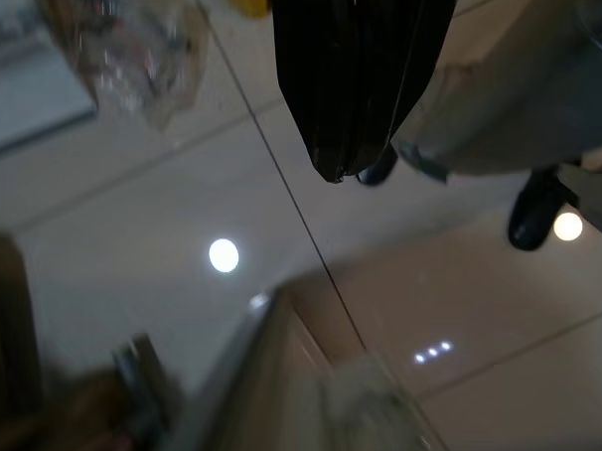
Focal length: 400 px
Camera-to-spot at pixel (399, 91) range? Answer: about 7.4 cm
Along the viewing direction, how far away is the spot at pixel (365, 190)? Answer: about 67.0 cm
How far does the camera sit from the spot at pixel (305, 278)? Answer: about 67.1 cm
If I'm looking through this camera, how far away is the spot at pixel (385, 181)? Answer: about 66.6 cm
